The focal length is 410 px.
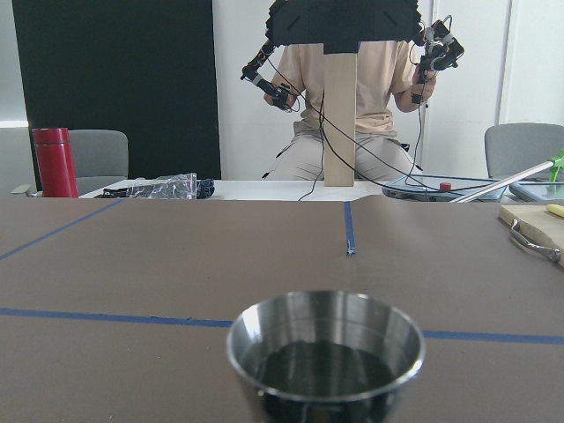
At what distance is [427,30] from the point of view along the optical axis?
119.8cm

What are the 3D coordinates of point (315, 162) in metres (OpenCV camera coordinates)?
(0.122, -0.193, 1.540)

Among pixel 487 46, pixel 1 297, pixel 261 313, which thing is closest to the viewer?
pixel 261 313

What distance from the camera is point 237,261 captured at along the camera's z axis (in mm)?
453

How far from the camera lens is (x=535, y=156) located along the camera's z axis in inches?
80.28

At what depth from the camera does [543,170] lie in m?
1.107

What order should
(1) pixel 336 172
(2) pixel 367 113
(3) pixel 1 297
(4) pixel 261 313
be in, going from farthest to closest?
(2) pixel 367 113 → (1) pixel 336 172 → (3) pixel 1 297 → (4) pixel 261 313

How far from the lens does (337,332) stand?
119mm

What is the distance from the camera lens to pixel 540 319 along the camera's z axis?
0.322 m

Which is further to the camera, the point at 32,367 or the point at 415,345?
the point at 32,367

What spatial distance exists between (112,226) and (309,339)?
20.89 inches

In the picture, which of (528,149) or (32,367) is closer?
(32,367)

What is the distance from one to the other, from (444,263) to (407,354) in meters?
0.358

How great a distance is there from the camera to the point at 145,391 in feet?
0.831

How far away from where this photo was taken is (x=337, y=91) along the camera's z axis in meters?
1.225

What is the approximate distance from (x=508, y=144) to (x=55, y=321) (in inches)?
85.27

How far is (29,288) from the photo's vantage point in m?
0.398

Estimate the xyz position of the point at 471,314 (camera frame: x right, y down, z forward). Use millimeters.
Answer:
(154, 81, 332)

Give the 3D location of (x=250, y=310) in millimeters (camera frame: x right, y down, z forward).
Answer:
(-9, 27, 115)

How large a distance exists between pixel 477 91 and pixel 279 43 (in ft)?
5.438

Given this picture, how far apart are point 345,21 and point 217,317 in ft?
3.494

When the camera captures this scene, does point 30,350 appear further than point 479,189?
No

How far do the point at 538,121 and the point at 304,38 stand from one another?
6.171 ft
